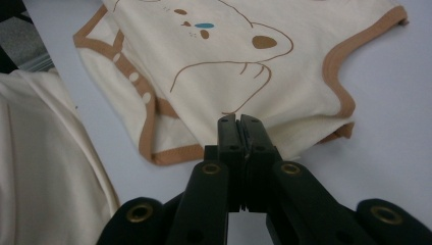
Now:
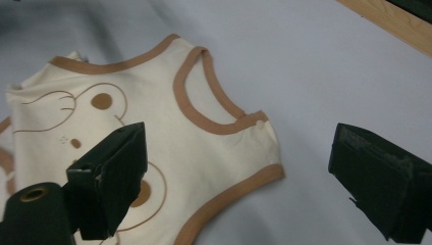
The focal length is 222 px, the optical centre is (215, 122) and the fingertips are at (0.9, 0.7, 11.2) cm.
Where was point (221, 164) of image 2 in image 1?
[337, 20]
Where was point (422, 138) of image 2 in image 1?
out of view
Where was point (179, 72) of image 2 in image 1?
out of view
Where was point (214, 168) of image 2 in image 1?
[330, 24]
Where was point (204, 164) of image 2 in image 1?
[318, 22]
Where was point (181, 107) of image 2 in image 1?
out of view
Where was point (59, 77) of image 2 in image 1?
out of view
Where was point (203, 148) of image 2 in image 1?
[311, 11]
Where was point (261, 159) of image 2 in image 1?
[383, 4]
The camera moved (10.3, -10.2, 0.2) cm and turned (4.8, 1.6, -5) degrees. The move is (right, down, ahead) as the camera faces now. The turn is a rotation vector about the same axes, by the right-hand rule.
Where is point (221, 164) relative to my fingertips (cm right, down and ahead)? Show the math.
Match in image 1: (337, 20)
Lens distortion: small
Without the rotation = (337, 20) rotated by (-4.8, -1.6, 5) degrees = (333, 53)
Disparity in x = 333 − 221 = 112 px
Pixels from centre = 333 − 215 = 118 px
Depth = (focal length × move right − pixels from centre × move ahead) / disparity = (222 × 10.3 − 118 × 0.2) / 112 = (2286.6 − 23.6) / 112 = 2263 / 112 = 20.2 cm
Right of the camera = (x − centre x) × depth / focal length = (221 − 215) × 20.2 / 222 = 0.5 cm
Down from the camera = (y − centre y) × depth / focal length = (164 − 122) × 20.2 / 222 = 3.8 cm
From the fingertips = (right, down, depth) − fingertips = (0.5, 3.8, 20.2) − (0.9, 0.7, 11.2) = (-0.4, 3.1, 9.0) cm
Would closing now pinch that exact spot? no
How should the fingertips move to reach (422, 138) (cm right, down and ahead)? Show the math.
Match in image 1: out of view, so can't triangulate
Estimated depth ≈ 20.9 cm
Right of the camera = (x − centre x) × depth / focal length = (422 − 215) × 20.9 / 222 = 19.5 cm
Down from the camera = (y − centre y) × depth / focal length = (138 − 122) × 20.9 / 222 = 1.5 cm
From the fingertips = (right, down, depth) − fingertips = (19.5, 1.5, 20.9) − (0.9, 0.7, 11.2) = (18.6, 0.8, 9.7) cm
Would closing now pinch that exact spot? no
